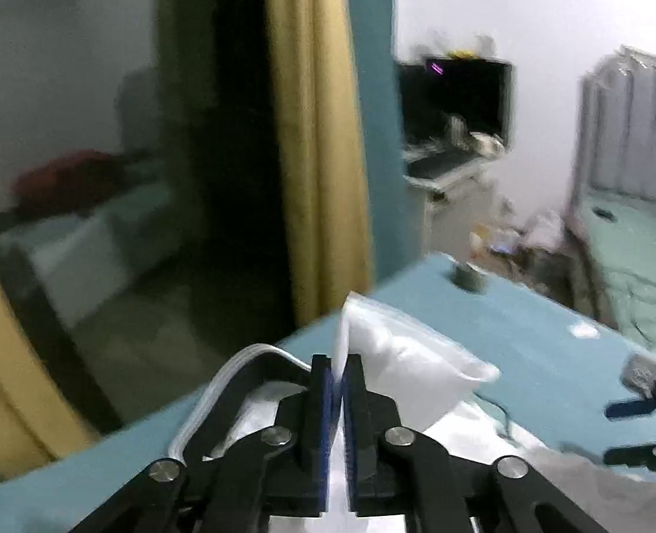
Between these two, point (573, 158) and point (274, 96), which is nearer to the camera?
point (274, 96)

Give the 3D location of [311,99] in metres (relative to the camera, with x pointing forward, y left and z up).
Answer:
(0.710, 0.036, 0.351)

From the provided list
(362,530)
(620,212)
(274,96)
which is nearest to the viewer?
(362,530)

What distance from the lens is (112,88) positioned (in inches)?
26.93

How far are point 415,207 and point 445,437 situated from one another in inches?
33.49

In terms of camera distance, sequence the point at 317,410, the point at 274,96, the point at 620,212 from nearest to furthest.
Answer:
the point at 317,410 → the point at 274,96 → the point at 620,212

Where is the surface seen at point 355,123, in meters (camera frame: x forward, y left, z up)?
(0.757, -0.060, 0.316)

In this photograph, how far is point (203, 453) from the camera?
1.073ft

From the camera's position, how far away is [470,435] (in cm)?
35.0

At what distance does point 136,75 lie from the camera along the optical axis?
2.343 feet

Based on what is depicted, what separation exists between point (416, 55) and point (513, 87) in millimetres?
512

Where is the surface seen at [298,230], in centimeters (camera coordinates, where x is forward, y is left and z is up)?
(86.7, 7.0, 8.5)

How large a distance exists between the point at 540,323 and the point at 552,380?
4.53 inches

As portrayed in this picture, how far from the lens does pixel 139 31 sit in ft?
2.174

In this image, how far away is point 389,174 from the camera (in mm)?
978

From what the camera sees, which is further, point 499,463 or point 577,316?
point 577,316

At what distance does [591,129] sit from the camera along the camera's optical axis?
4.429 ft

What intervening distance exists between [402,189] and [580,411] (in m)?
0.807

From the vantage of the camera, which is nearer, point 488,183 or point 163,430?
point 163,430

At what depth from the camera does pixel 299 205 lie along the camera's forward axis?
829 millimetres

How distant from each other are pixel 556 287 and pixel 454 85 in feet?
3.689

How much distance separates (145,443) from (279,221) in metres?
0.664

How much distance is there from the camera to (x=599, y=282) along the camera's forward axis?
1.035 m
